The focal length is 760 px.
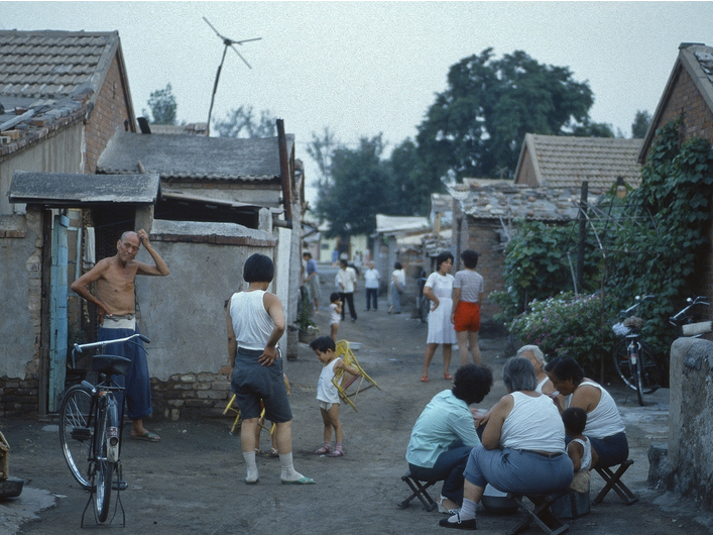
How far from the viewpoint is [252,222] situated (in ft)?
41.0

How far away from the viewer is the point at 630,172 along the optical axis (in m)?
25.4

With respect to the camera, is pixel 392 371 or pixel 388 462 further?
pixel 392 371

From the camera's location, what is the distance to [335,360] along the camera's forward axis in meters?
7.22

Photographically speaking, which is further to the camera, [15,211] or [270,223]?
[270,223]

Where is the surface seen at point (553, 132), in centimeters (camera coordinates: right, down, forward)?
(1097, -751, 4232)

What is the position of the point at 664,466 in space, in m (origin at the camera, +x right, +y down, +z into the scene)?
(2.32, 1.50, 5.72)

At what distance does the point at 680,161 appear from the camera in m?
10.5

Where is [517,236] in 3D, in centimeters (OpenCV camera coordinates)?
(320, -61, 1505)

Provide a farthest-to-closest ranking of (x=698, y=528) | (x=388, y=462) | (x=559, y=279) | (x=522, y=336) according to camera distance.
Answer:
1. (x=559, y=279)
2. (x=522, y=336)
3. (x=388, y=462)
4. (x=698, y=528)

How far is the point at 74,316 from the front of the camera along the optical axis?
36.7 feet

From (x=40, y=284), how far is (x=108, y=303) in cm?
127

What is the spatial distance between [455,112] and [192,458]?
38.0m

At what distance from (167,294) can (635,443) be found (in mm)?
5029

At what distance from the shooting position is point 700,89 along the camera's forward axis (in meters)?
10.5

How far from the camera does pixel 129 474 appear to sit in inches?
245

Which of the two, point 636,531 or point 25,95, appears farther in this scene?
point 25,95

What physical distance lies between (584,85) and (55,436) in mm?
41287

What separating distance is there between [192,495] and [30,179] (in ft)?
12.4

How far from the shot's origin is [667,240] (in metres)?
10.6

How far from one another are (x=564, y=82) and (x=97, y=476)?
42.4 metres

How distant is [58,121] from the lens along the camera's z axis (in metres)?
9.67

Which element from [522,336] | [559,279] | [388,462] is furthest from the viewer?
[559,279]
